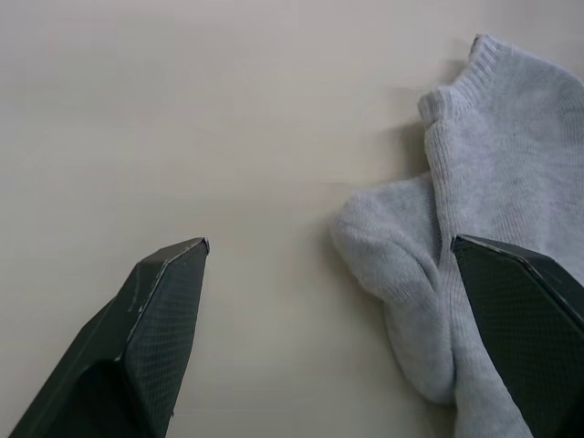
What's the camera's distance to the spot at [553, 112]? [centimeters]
15.9 cm
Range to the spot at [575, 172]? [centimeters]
15.2 cm
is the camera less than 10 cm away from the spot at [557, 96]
No
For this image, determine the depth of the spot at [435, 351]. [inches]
4.1 in
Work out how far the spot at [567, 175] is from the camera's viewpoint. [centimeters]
15.1 cm
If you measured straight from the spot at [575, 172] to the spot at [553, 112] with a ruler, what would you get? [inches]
1.1 in
